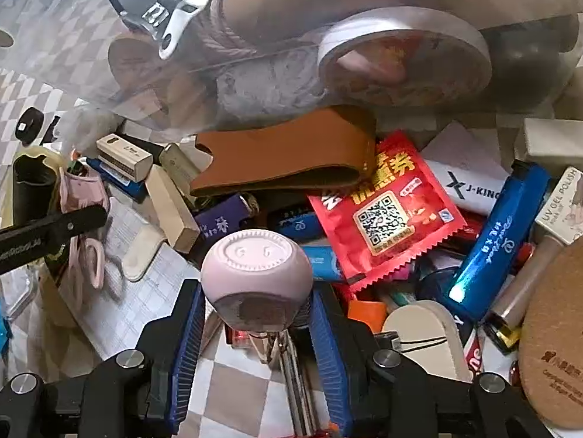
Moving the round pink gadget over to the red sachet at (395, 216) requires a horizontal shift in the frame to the right.
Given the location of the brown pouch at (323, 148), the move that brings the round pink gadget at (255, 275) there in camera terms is 34 millimetres to the right, 48 millimetres up and 73 millimetres forward.
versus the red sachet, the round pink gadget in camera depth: closer
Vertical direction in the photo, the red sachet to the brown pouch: up.
